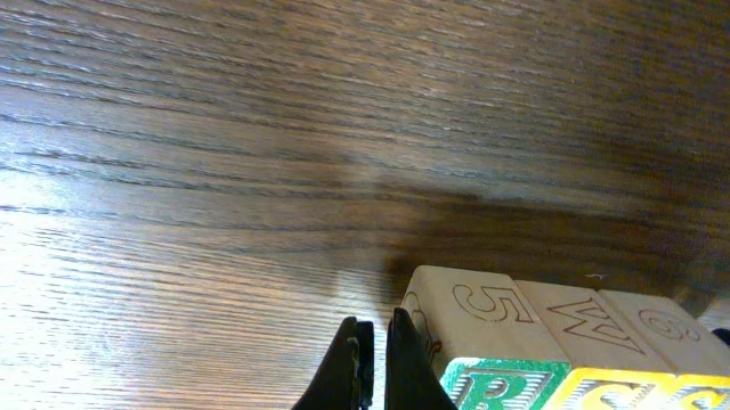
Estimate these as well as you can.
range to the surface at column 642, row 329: 10.0 cm.
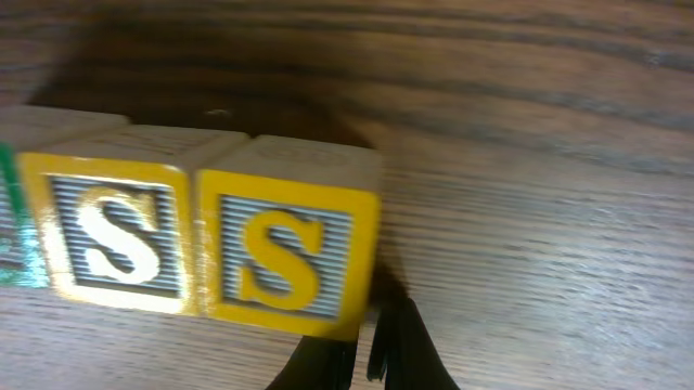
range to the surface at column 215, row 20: 7.7 cm.
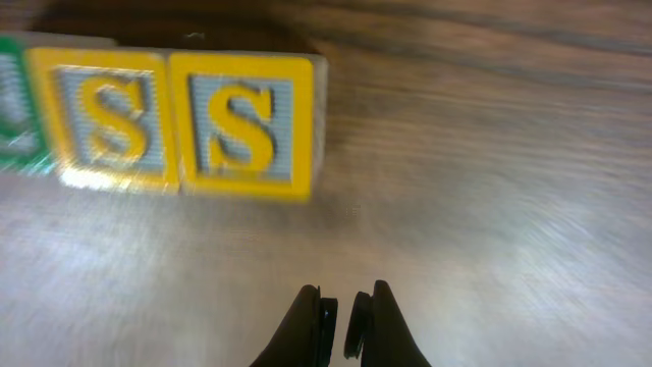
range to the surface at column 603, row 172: 9.9 cm.
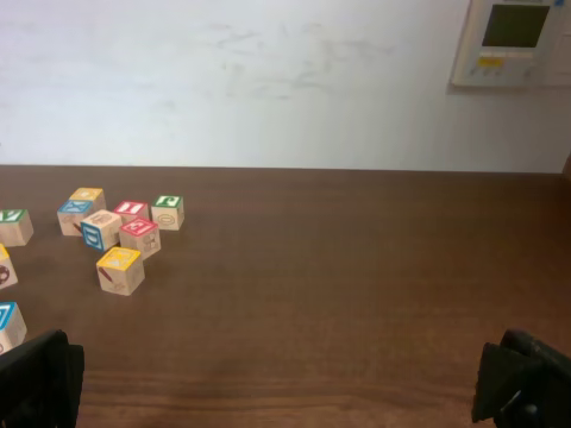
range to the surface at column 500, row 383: 8.8 cm.
